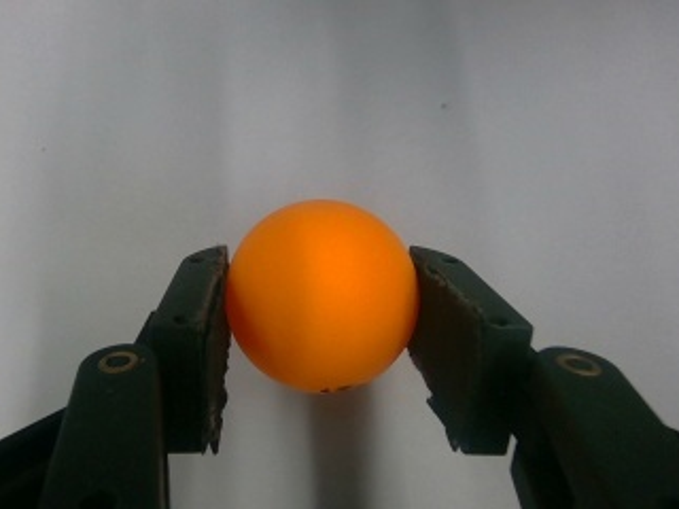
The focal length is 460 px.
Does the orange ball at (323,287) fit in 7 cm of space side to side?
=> yep
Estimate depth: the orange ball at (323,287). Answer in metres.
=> I'd estimate 0.072 m.
